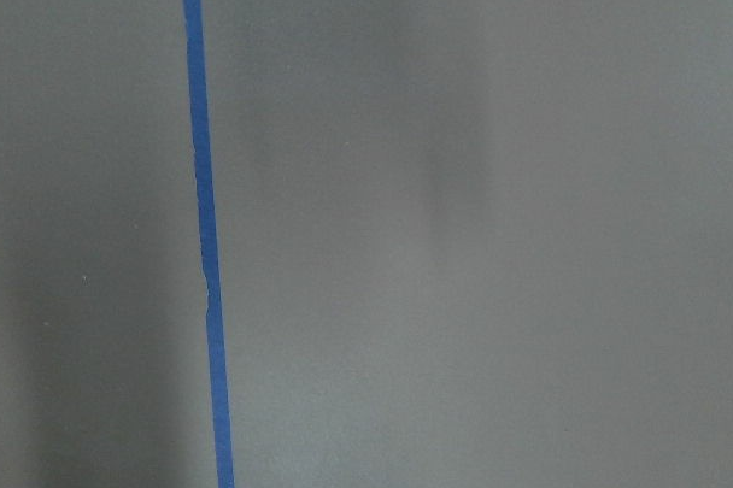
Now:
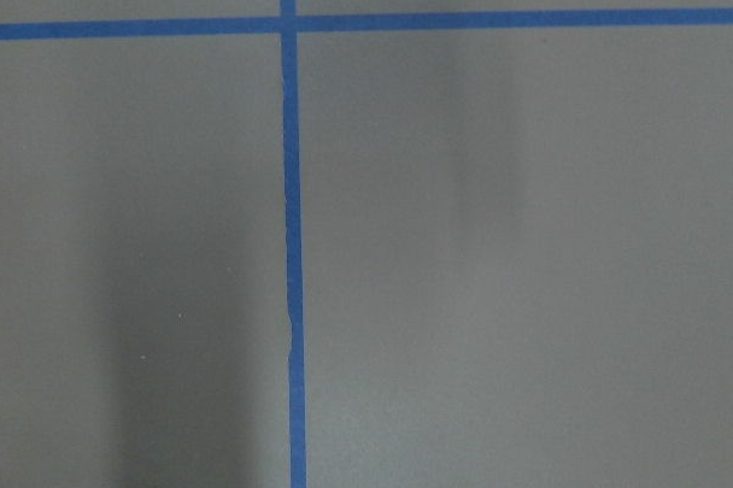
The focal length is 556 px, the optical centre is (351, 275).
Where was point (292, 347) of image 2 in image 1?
[209, 306]
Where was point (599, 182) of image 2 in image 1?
[518, 125]
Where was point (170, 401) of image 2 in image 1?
[81, 369]
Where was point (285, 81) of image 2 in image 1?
[187, 21]
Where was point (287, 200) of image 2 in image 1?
[196, 150]
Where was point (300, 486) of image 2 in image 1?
[225, 448]
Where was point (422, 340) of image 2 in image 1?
[345, 293]
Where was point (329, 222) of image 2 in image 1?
[242, 173]
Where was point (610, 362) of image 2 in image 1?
[532, 307]
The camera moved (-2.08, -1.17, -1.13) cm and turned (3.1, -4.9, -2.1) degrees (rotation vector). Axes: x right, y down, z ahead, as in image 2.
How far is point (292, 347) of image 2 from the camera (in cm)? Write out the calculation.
Match in image 1: (209, 306)
Lens distortion: small
Without the rotation = (209, 306) rotated by (-3.1, 4.9, 2.1) degrees = (257, 331)
Parallax in x = 257 - 292 = -35 px
Pixels from centre = 257 - 351 = -94 px
Depth = (focal length × move right - pixels from centre × move ahead) / parallax = (556 × (-2.08) - (-94) × (-1.13)) / (-35) = (-1156.48 - 106.22) / (-35) = -1262.7 / (-35) = 36.1 cm
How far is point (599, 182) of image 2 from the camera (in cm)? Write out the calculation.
Match in image 1: (518, 125)
Lens distortion: small
Without the rotation = (518, 125) rotated by (-3.1, 4.9, 2.1) degrees = (574, 160)
Parallax in x = 574 - 599 = -25 px
Pixels from centre = 574 - 351 = 223 px
Depth = (focal length × move right - pixels from centre × move ahead) / parallax = (556 × (-2.08) - 223 × (-1.13)) / (-25) = (-1156.48 - (-251.99)) / (-25) = -904.49 / (-25) = 36.2 cm
